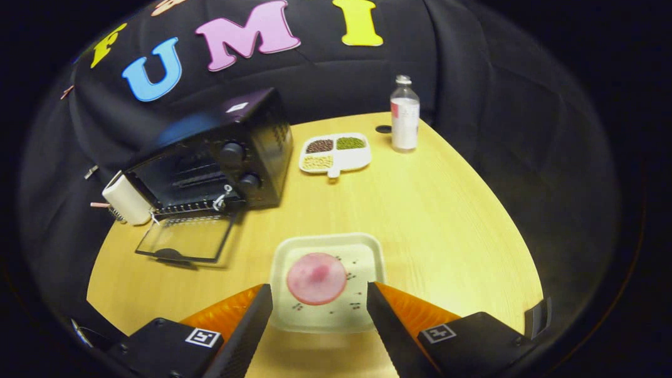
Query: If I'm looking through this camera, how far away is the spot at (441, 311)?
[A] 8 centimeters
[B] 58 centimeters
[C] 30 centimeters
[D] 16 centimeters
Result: A
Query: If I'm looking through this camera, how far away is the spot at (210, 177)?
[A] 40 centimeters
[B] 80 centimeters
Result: A
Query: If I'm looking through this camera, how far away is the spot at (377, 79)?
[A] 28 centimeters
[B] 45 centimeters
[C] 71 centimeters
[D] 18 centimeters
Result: C
